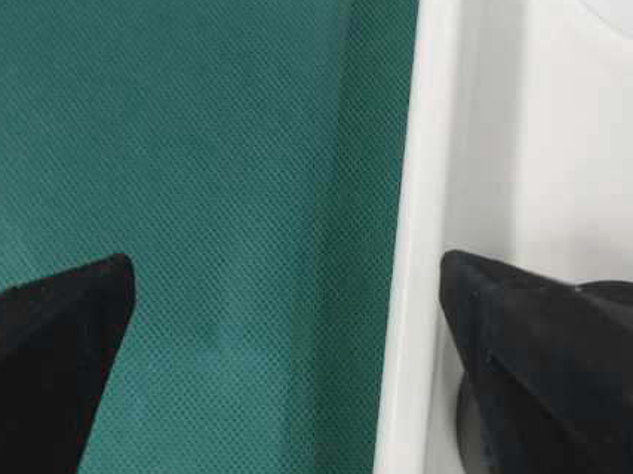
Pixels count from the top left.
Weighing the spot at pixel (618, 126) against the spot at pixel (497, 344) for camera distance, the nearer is the spot at pixel (497, 344).
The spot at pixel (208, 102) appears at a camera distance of 0.251 m.
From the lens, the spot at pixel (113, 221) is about 0.241 m away.
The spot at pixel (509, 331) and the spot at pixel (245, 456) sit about 0.126 m from each other.
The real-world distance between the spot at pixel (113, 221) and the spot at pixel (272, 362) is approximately 0.053 m.
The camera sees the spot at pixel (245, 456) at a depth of 0.234 m.
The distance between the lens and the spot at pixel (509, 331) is 0.123 m.
